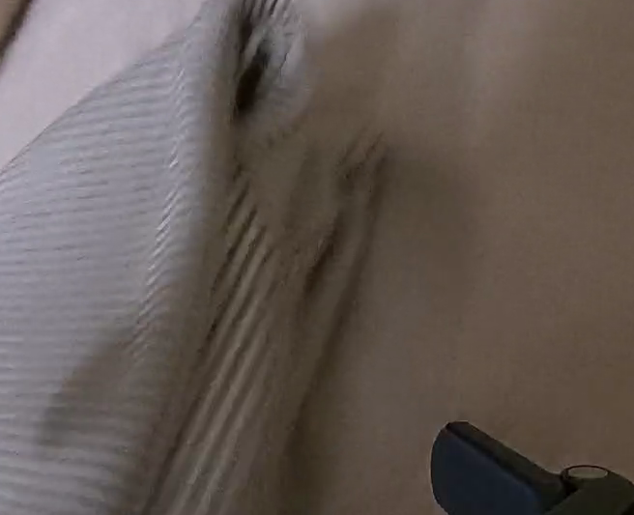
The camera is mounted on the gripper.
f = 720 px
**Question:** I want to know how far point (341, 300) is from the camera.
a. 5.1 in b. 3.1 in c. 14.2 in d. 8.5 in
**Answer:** d. 8.5 in

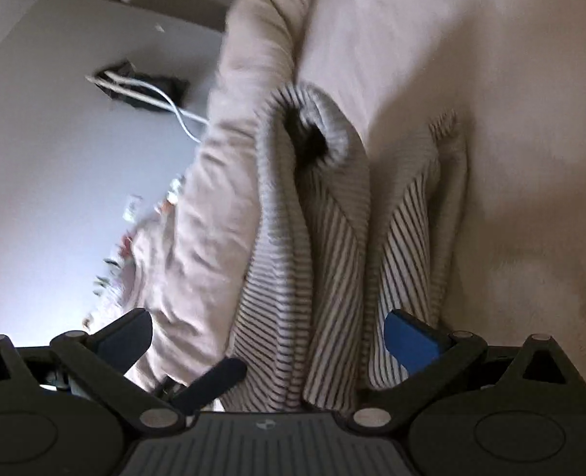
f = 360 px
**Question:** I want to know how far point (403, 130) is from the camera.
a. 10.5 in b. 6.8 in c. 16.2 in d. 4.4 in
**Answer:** a. 10.5 in

